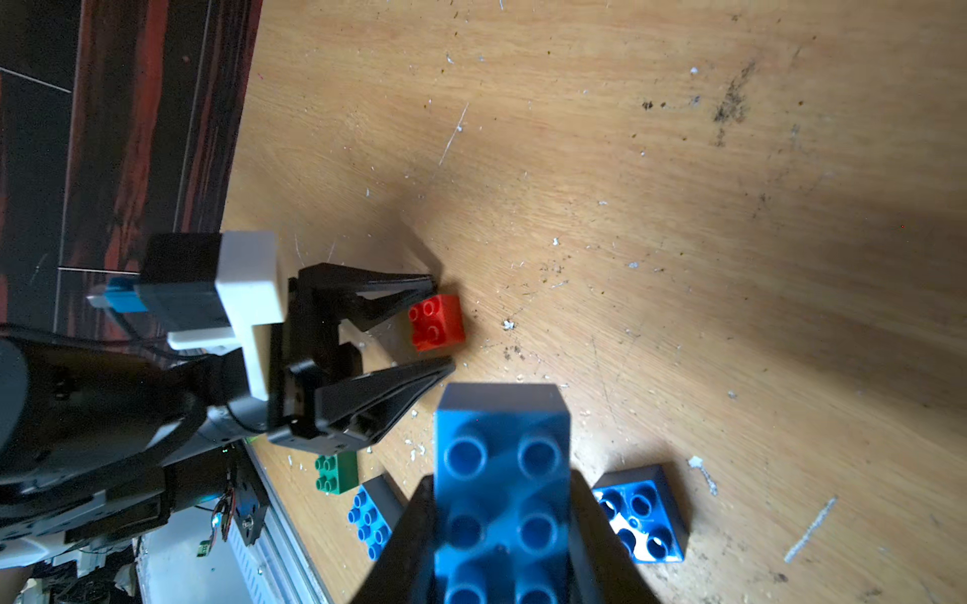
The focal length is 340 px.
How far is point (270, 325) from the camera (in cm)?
19.8
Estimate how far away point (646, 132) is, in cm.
17.1
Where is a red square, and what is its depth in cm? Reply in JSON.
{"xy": [434, 315], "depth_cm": 22.7}
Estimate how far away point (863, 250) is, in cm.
12.6
